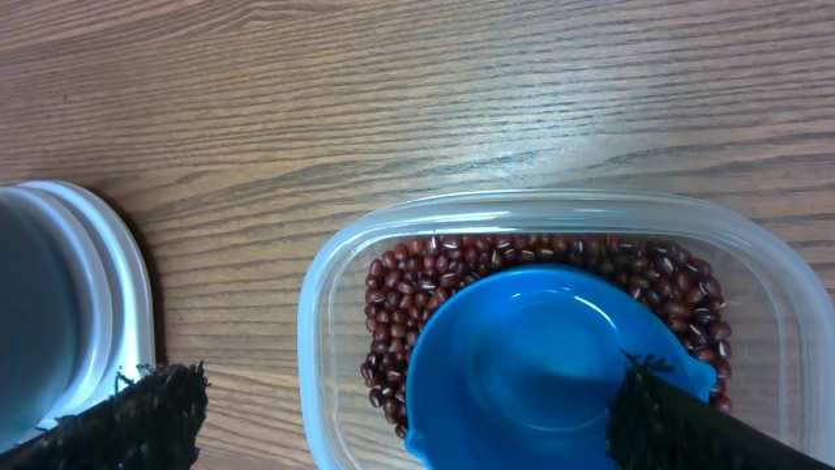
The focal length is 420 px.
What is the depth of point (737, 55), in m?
0.17
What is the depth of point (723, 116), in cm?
17.2
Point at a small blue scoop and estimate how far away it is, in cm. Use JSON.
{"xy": [517, 367], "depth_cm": 15.0}
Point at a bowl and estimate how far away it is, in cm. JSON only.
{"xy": [766, 324], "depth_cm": 17.2}
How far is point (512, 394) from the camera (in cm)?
15.2
